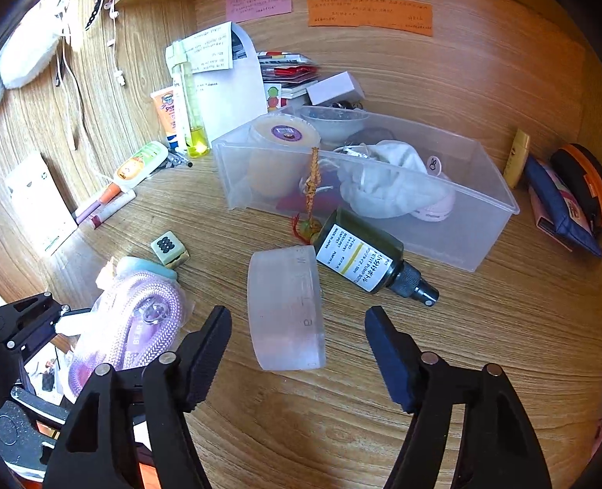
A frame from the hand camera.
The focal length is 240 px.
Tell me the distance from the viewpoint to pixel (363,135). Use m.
0.28
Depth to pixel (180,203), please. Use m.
0.26
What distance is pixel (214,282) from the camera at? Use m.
0.18
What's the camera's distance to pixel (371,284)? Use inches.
6
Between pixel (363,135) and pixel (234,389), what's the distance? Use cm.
30
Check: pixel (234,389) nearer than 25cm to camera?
Yes.
